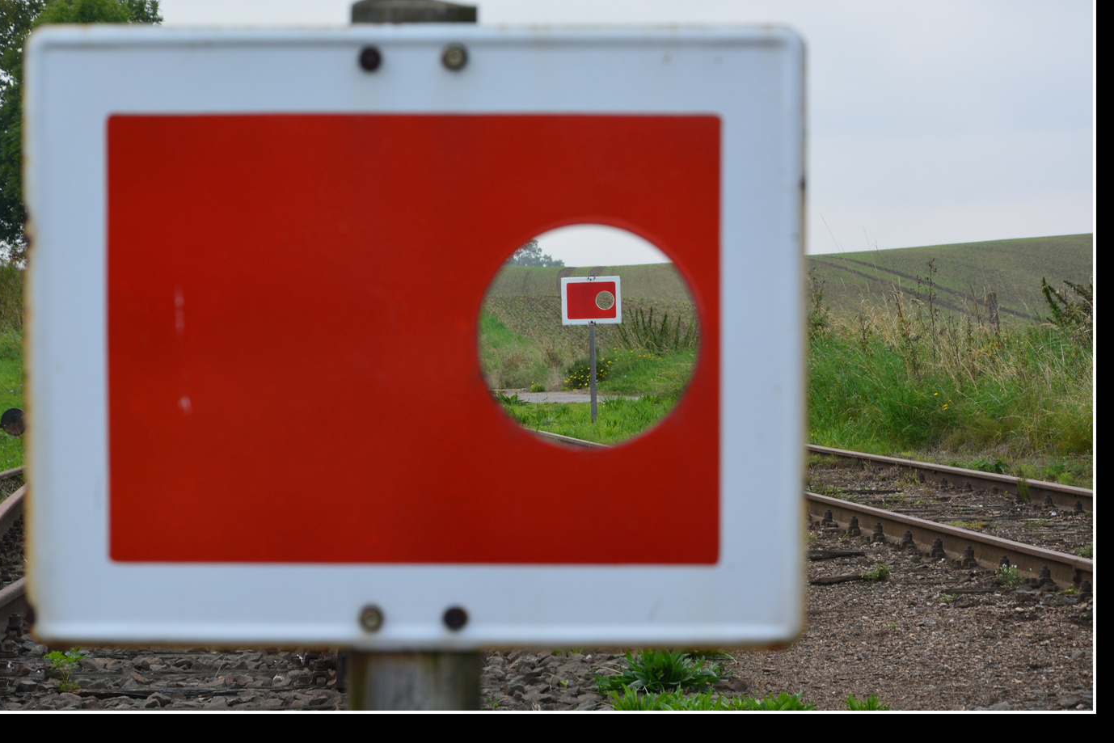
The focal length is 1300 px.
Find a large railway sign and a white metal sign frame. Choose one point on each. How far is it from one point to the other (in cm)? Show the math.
Large railway sign: pixel (357, 337), depth ≈ 74.1 cm
White metal sign frame: pixel (426, 88), depth ≈ 75.1 cm
Offset in the image plane ≈ 14.9 cm
Depth offset = 75.1 − 74.1 = 1.0 cm
Distance = √(offset in the image plane² + depth offset²) = √(14.9² + 1.0²) = 14.9 cm
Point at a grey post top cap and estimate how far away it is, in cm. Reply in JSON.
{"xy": [408, 10], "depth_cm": 80.2}
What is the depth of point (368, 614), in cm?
75.9
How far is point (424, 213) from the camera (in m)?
0.74
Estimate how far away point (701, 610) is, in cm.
75.7
